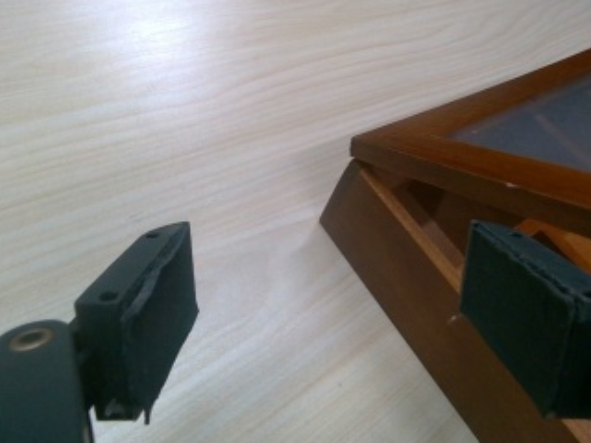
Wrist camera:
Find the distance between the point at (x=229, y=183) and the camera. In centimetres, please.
21.8
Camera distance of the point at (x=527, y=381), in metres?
0.078
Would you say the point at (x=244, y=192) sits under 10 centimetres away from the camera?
No.
